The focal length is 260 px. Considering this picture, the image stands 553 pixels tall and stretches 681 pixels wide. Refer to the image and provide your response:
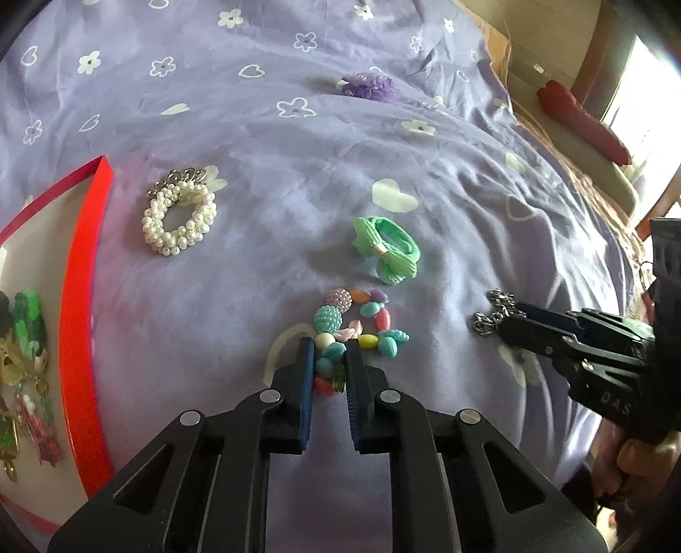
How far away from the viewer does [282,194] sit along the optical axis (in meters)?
0.176

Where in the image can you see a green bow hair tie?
(390, 249)

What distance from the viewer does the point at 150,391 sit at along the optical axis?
99 millimetres

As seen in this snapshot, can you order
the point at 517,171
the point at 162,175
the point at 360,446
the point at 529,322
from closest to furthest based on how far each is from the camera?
the point at 360,446 < the point at 529,322 < the point at 162,175 < the point at 517,171

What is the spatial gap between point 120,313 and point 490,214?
0.292m

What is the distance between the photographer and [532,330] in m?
0.118

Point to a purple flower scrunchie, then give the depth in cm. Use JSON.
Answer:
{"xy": [368, 85], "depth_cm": 27.3}

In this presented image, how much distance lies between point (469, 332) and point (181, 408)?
15.9cm

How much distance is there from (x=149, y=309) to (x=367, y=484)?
0.141 m

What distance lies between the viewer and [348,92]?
28.4cm

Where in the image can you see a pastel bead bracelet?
(362,323)

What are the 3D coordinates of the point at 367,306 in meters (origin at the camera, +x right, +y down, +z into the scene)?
(0.020, 0.014, 0.136)

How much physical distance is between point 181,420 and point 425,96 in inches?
22.18

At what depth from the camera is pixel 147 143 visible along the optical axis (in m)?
0.189

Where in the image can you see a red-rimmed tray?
(81, 298)

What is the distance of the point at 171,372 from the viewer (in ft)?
0.350

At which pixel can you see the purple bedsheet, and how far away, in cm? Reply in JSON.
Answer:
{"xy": [298, 149], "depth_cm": 20.1}

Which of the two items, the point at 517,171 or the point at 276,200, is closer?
the point at 276,200

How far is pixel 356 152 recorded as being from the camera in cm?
21.0

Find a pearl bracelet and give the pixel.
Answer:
(179, 217)

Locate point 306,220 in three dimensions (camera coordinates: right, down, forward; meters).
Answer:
(-0.014, -0.039, 0.167)

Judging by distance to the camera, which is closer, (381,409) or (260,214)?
(381,409)

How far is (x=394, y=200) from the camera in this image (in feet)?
0.618
